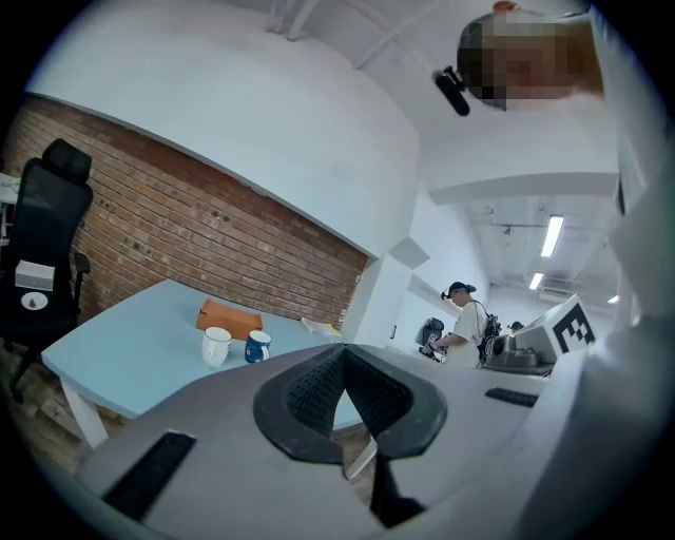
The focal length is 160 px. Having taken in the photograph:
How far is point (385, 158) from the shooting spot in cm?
115.9

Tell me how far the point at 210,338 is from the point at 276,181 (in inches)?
31.36

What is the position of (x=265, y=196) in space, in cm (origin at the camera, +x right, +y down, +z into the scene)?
(-45.2, -44.2, 87.4)

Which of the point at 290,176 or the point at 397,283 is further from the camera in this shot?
the point at 397,283

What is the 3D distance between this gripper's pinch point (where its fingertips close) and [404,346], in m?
1.705

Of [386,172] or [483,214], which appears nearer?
[386,172]

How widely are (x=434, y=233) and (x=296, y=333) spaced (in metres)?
1.324

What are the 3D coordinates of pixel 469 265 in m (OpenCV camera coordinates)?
(2.416, -0.071, 2.481)

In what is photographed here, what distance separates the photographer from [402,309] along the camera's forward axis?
5.570 ft

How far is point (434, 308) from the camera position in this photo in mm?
2133

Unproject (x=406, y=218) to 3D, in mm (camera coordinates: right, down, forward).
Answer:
(515, -387, 1145)

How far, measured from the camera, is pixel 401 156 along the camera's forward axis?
4.130ft

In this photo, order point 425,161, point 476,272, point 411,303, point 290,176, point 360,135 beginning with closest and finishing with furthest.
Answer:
1. point 290,176
2. point 360,135
3. point 425,161
4. point 411,303
5. point 476,272

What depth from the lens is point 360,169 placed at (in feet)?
3.411

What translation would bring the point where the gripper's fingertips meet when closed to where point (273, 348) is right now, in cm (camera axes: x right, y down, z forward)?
(-27.3, 26.8, 46.9)

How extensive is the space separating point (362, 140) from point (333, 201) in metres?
0.600

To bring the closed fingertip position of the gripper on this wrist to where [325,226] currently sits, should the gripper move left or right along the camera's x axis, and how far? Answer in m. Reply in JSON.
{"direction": "left", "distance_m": 0.098}

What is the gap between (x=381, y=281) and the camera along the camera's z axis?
119.6 cm

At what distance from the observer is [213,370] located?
0.315 meters

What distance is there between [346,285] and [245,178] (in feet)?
3.255

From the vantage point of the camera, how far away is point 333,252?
1170mm

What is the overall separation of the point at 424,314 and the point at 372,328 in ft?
4.000

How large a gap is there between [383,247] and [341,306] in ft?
1.898

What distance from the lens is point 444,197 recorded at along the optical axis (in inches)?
46.59

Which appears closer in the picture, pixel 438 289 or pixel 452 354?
pixel 452 354

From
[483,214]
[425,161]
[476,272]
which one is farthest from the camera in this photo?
[476,272]

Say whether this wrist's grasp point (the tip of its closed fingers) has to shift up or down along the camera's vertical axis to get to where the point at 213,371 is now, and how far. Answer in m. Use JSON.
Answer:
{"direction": "down", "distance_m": 0.217}
